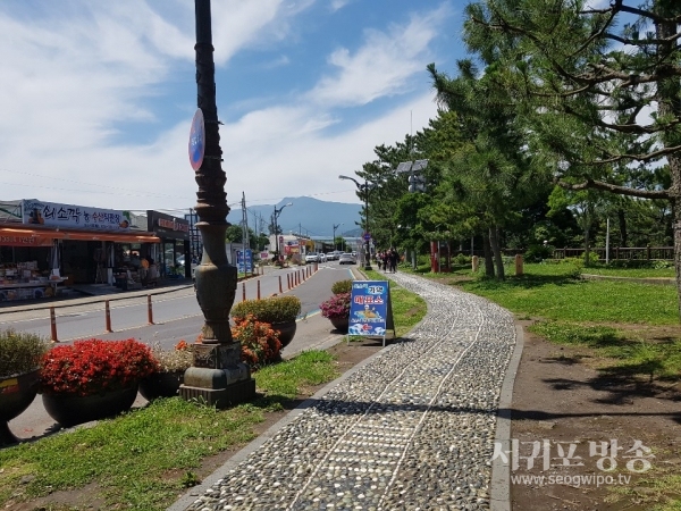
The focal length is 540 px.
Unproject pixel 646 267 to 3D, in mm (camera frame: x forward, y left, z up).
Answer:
(29453, -16718, -651)

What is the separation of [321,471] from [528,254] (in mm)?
39960

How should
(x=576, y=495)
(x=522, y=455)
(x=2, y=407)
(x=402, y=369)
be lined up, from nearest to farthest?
(x=576, y=495) → (x=522, y=455) → (x=2, y=407) → (x=402, y=369)

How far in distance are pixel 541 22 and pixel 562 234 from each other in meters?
43.5

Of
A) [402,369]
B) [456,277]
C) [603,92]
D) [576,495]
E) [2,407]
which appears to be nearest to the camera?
[576,495]

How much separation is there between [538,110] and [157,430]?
540 cm

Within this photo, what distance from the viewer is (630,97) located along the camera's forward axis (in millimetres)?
6910

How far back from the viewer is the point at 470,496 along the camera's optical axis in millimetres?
3660

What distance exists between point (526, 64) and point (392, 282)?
21945 mm

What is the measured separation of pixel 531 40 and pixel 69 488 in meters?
5.89

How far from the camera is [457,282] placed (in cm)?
2584

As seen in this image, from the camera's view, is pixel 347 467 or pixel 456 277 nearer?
pixel 347 467

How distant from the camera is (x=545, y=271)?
27.7 metres

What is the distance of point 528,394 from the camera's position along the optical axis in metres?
6.38

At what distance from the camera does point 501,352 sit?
29.4ft

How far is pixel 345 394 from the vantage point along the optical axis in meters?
6.30

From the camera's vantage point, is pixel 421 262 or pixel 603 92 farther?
pixel 421 262

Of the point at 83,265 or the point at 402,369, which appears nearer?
the point at 402,369

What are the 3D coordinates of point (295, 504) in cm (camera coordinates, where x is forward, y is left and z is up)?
(353, 29, -163)

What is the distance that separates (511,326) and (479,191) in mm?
4252

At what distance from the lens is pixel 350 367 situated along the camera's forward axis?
26.1 feet

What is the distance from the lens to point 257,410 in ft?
18.4

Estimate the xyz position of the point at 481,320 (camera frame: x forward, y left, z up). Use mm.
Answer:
(12828, -3364, -1554)
